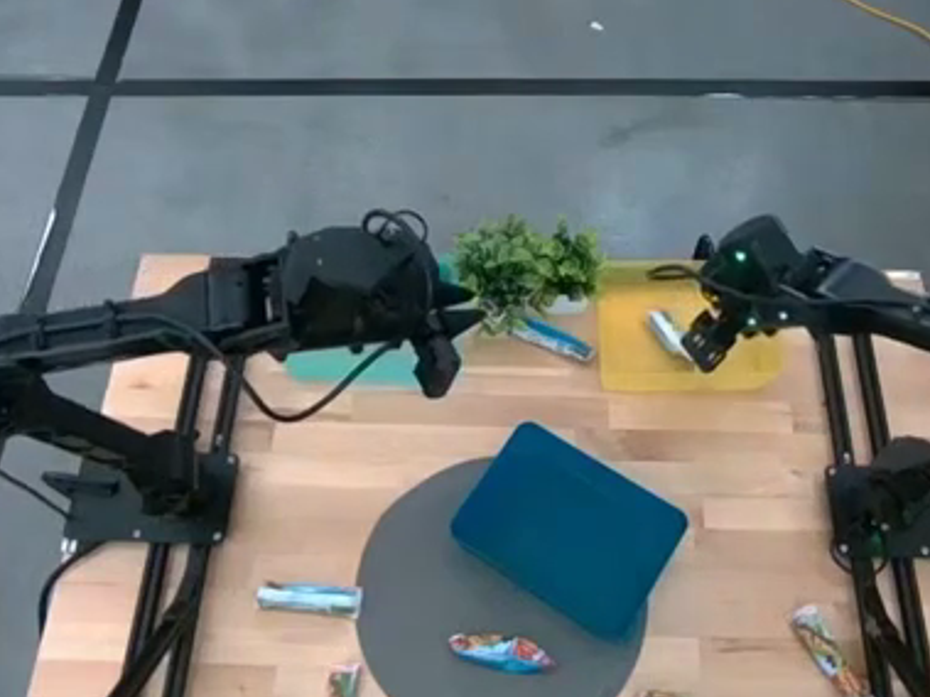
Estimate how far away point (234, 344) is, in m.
0.66
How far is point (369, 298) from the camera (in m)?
0.72
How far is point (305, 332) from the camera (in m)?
0.68
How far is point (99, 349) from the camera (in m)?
0.65
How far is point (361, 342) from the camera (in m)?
0.73
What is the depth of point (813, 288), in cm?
81.3
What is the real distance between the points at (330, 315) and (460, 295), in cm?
18.1
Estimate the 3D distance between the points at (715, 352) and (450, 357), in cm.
39.5
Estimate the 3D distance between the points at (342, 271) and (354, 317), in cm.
8.7
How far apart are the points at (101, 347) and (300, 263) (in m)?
0.19
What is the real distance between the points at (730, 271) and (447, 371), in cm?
41.5
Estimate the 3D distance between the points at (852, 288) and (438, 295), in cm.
42.3
